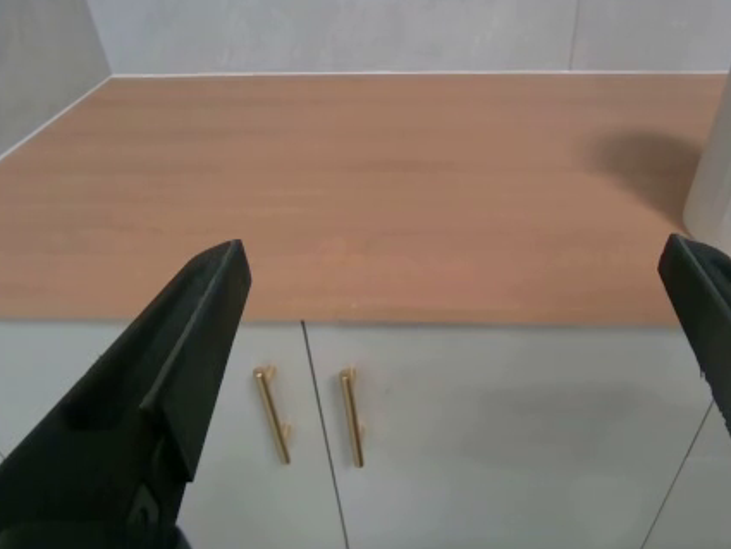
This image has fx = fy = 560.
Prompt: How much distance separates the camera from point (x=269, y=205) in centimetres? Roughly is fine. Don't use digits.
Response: Sixty-three centimetres.

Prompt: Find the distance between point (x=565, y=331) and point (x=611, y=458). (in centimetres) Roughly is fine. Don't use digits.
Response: Twenty-four centimetres.

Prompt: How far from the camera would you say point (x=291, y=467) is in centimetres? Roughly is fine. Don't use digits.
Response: Sixty-six centimetres.

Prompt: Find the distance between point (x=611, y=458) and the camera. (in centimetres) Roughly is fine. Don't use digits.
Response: Sixty-one centimetres.

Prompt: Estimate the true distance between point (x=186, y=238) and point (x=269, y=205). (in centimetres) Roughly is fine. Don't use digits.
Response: Ten centimetres.

